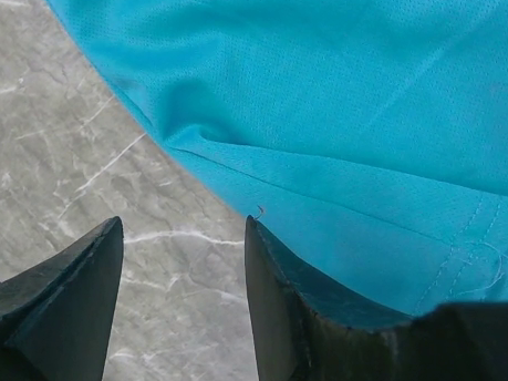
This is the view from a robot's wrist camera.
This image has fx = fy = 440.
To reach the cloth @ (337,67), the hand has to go right.
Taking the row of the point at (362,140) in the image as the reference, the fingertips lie below it.
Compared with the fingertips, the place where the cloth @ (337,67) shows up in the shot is higher.
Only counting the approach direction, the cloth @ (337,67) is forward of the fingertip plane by 7.2 centimeters.
